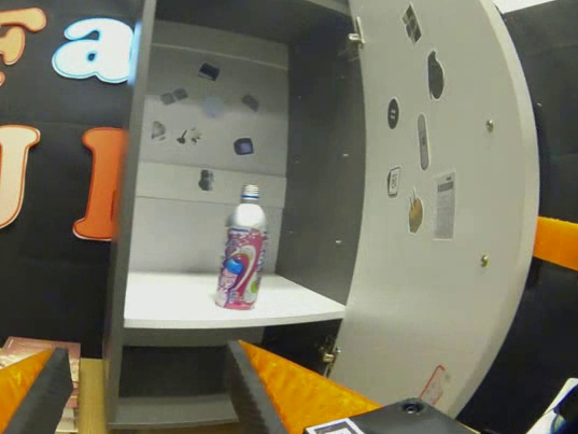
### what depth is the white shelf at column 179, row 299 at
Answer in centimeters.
The camera is 50.6 centimetres from the white shelf at column 179, row 299.

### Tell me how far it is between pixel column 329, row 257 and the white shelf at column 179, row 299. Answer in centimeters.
It's about 28.4 centimetres.

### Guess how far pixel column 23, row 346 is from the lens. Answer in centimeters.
Depth: 51.9 centimetres.

